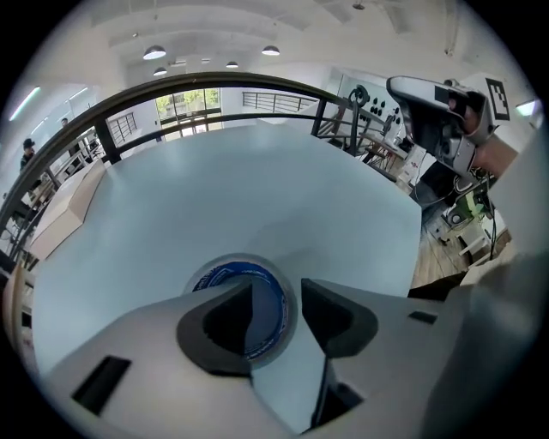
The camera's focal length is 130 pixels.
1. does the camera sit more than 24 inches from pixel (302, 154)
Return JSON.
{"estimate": false}
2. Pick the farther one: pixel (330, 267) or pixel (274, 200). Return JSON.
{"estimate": "pixel (274, 200)"}
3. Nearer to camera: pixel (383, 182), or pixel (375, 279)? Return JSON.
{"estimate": "pixel (375, 279)"}
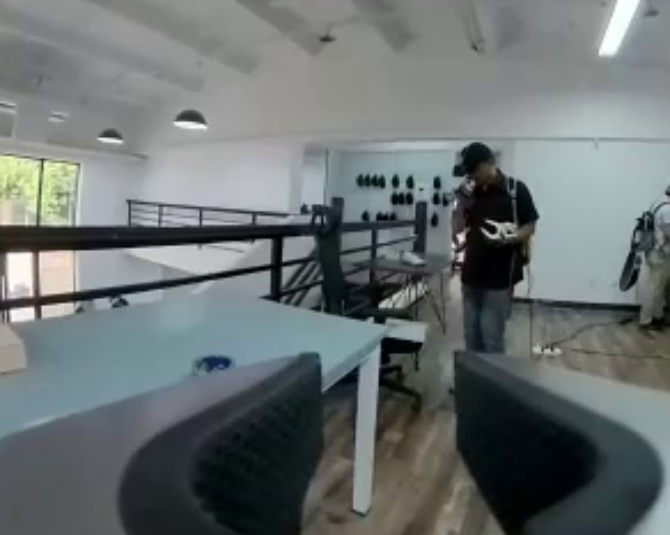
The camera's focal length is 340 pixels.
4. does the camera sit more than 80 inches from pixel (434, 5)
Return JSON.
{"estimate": true}
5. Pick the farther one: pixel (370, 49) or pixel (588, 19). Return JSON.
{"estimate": "pixel (370, 49)"}
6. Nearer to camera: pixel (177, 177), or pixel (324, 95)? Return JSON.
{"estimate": "pixel (324, 95)"}
